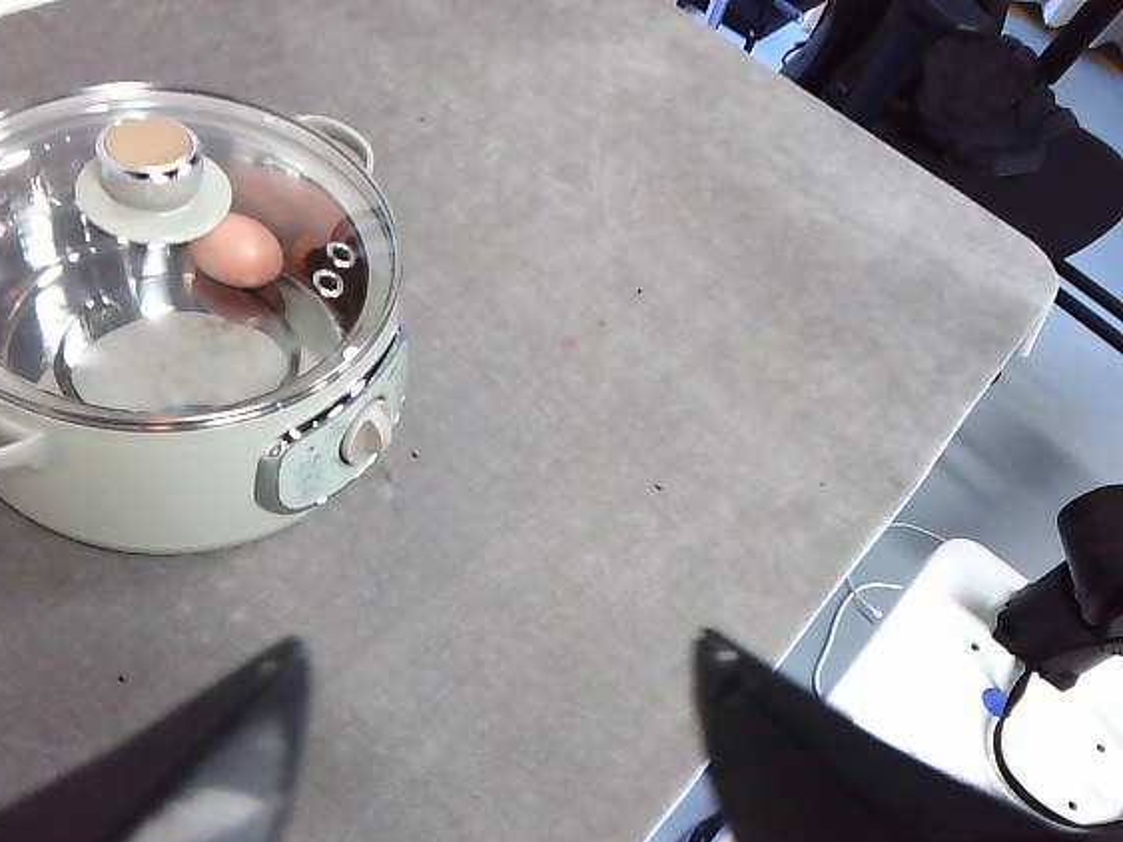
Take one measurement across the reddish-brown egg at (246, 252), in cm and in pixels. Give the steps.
Physical size ~ 4.6 cm
Edges: (211, 279), (273, 232)
Size in pixels = sqrt((273 - 211)**2 + (279 - 232)**2) = 78 px
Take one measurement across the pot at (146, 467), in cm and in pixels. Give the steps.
Physical size ~ 26.7 cm
Edges: (133, 550), (165, 87)
Size in pixels = sqrt((165 - 133)**2 + (550 - 87)**2) = 464 px
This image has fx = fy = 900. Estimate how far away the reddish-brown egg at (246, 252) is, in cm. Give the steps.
Depth = focal length * physical size / size in pixels = 900 * 4.6 / 78 = 53.1 cm
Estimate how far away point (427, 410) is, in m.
0.602
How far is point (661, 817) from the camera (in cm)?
48.5
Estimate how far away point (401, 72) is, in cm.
79.5
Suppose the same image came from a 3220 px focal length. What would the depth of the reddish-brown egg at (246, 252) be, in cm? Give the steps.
Depth = focal length * physical size / size in pixels = 3220 * 4.6 / 78 = 189.9 cm
